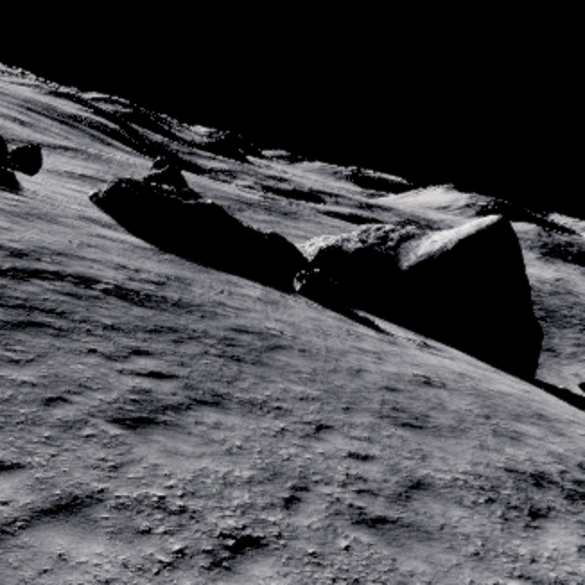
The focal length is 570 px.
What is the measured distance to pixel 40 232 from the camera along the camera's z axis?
18258mm

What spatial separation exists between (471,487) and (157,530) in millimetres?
6020

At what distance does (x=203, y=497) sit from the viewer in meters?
7.63

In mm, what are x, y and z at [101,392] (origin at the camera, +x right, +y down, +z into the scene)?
(-3284, 1767, 9755)

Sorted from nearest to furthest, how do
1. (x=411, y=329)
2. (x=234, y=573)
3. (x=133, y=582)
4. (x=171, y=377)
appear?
(x=133, y=582), (x=234, y=573), (x=171, y=377), (x=411, y=329)

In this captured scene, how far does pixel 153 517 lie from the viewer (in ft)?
22.8

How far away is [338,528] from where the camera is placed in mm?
7762

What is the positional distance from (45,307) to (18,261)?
316cm

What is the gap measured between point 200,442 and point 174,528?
2.23 meters

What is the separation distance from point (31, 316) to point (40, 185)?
16223mm

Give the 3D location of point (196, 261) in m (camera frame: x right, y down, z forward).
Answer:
(-3.69, -1.04, 22.54)

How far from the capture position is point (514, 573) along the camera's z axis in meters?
7.84

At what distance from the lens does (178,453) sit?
8.55m

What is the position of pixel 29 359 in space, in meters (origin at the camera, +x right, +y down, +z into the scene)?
(-4.66, 1.26, 10.17)

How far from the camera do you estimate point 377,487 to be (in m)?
9.18

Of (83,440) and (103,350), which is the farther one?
(103,350)

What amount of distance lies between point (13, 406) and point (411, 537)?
6303 mm

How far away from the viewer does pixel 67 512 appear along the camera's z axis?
6.64 meters

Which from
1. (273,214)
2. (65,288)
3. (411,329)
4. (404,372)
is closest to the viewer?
(65,288)

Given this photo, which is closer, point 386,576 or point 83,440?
point 386,576

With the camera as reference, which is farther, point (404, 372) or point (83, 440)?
point (404, 372)

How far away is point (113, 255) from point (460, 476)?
12.6 metres

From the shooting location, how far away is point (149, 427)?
9047 mm
